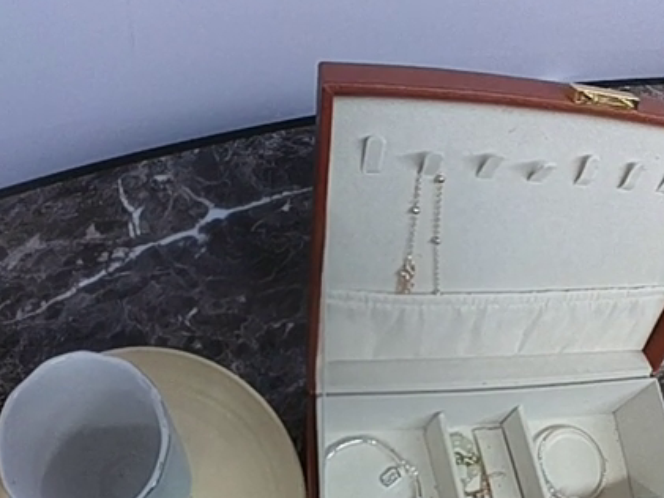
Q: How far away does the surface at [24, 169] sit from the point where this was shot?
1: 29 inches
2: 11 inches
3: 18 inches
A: 3
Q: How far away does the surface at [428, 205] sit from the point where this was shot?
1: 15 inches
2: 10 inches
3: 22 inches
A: 2
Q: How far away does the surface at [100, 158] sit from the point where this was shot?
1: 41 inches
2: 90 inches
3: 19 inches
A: 3
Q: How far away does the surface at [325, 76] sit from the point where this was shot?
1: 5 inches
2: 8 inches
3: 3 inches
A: 2
